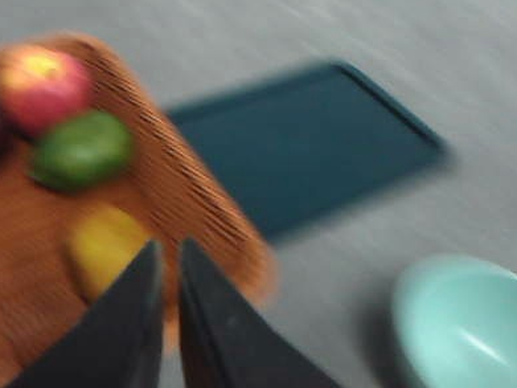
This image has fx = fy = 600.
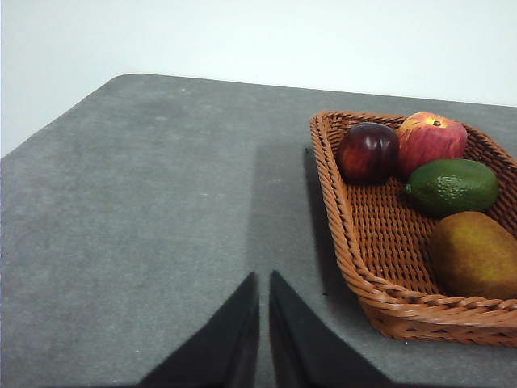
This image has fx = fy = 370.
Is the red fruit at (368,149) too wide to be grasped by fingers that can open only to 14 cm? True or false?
False.

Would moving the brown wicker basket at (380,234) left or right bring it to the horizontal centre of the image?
left

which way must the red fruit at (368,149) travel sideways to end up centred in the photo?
left

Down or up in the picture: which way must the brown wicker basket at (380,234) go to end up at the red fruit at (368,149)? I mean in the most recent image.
up

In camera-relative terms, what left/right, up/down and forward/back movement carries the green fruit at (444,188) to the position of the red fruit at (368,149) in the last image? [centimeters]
left 5.7; up 3.9; forward 3.6

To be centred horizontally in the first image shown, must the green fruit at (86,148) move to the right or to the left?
right

